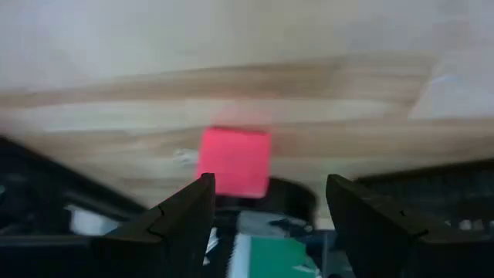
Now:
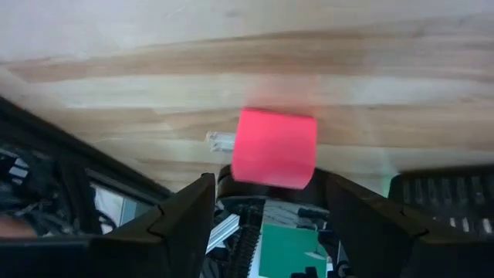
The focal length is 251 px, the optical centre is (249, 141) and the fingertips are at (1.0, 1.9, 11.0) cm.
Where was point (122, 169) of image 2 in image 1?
[98, 189]
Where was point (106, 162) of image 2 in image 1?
[83, 182]
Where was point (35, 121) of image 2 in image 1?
[11, 145]
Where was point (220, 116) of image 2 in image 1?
[186, 135]
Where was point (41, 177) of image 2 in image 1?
[17, 200]
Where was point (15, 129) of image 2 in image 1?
out of view
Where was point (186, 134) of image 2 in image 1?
[156, 152]
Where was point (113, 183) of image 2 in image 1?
[90, 203]
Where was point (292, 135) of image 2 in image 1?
[248, 150]
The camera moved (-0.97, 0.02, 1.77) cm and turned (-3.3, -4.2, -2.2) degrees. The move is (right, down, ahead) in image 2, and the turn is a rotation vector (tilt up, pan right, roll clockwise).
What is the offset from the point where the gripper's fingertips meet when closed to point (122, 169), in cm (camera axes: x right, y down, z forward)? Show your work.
Match in image 1: (98, 189)
Lens distortion: small
Corrected for the turn = (98, 189) rotated by (3.3, 4.2, 2.2) degrees = (122, 167)
Shift in y = 167 - 169 = -2 px, too small to triangulate
Estimated depth: about 26.9 cm
Right of the camera = (x - centre x) * depth / focal length = (122 - 249) * 26.9 / 251 = -13.6 cm
Down from the camera = (y - centre y) * depth / focal length = (169 - 141) * 26.9 / 251 = 3.0 cm
Offset = (right, down, depth) - fingertips = (-13.6, 3.0, 26.9) - (1.0, 1.9, 11.0) = (-14.6, 1.1, 15.9) cm
Would the fingertips close on that exact spot? no
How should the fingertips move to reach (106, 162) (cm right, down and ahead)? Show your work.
Match in image 1: (83, 182)
Lens distortion: small
Corrected for the turn = (83, 182) rotated by (3.3, 4.2, 2.2) degrees = (108, 160)
Shift in x = 108 - 106 = 2 px, too small to triangulate
Estimated depth: about 25.1 cm
Right of the camera = (x - centre x) * depth / focal length = (106 - 249) * 25.1 / 251 = -14.3 cm
Down from the camera = (y - centre y) * depth / focal length = (162 - 141) * 25.1 / 251 = 2.1 cm
Offset = (right, down, depth) - fingertips = (-14.3, 2.1, 25.1) - (1.0, 1.9, 11.0) = (-15.3, 0.2, 14.1) cm
Would the fingertips close on that exact spot? no
